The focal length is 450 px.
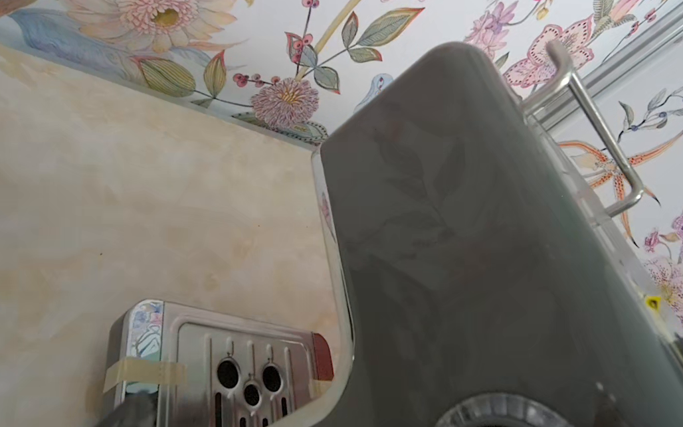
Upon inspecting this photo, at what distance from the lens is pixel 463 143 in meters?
0.16

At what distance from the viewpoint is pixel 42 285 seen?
0.29 meters

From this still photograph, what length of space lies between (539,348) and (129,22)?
422 mm

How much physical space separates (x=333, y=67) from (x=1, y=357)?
0.40 meters

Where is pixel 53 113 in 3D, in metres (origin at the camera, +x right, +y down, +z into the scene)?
(-0.220, -0.074, 0.356)

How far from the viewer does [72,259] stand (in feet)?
1.03

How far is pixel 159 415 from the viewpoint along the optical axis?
28.4 centimetres

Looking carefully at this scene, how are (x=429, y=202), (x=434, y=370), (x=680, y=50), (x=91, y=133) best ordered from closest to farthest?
(x=434, y=370) → (x=429, y=202) → (x=91, y=133) → (x=680, y=50)

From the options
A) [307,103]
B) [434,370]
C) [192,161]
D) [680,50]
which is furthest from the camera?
[680,50]

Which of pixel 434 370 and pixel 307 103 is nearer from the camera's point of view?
pixel 434 370

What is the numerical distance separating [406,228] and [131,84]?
393mm

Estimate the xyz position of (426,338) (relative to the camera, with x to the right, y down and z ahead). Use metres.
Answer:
(0.027, 0.035, 0.140)

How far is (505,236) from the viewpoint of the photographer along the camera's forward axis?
0.445 feet

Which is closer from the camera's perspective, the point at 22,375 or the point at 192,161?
the point at 22,375

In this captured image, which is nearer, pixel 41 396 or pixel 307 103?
pixel 41 396

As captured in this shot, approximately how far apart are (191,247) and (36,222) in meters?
0.11

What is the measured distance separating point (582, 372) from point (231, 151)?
1.381 feet

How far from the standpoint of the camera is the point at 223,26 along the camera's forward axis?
43.6 cm

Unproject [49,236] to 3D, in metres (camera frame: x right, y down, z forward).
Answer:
(-0.189, 0.012, 0.310)

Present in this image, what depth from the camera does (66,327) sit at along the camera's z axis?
0.29 m

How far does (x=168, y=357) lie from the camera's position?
307 millimetres

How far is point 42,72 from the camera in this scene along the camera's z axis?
36.9 centimetres

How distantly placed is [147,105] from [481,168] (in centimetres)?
37.1
